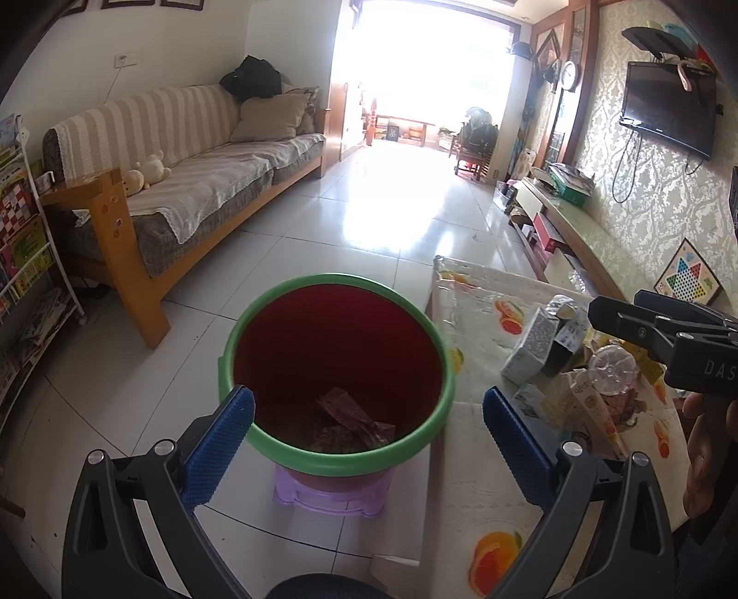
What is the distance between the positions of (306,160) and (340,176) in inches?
25.44

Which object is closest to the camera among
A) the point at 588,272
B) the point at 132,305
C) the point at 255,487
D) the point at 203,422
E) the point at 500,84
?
the point at 203,422

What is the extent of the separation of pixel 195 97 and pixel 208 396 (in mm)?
1570

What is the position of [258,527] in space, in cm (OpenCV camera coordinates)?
(-24.5, 47.9, 45.2)

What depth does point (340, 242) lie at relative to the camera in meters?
1.345

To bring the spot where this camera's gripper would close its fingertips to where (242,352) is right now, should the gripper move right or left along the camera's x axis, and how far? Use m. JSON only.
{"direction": "left", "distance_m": 0.137}

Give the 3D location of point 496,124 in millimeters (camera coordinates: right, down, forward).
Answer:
(1397, -2057, 2412)

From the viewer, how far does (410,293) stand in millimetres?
1117

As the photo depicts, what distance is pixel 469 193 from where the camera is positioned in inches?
91.82

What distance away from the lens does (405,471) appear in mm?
607

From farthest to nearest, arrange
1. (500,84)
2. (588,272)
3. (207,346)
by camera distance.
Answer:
(500,84) → (588,272) → (207,346)

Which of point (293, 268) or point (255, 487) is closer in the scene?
point (255, 487)

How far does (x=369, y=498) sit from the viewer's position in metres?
0.486

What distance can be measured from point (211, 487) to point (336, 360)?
13.63 inches

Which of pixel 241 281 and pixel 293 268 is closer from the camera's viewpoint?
pixel 241 281

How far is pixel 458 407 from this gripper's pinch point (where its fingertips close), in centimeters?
18.7

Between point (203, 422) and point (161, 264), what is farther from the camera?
point (161, 264)

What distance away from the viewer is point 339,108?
2.045m

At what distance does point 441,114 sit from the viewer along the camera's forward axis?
3.521 m

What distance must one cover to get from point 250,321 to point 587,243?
1241mm

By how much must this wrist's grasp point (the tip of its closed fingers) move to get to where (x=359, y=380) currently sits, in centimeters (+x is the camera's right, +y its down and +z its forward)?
(-1.5, 7.2, 29.0)

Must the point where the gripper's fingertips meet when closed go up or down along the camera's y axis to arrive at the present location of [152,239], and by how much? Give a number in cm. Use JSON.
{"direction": "up", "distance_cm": 23.6}

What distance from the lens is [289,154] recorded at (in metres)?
1.367

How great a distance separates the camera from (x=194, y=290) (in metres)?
0.962

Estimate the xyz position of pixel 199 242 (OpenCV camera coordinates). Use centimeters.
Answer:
(-58.9, -23.6, 83.9)

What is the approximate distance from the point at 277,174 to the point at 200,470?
1494 millimetres

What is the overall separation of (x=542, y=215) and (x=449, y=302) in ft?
4.478
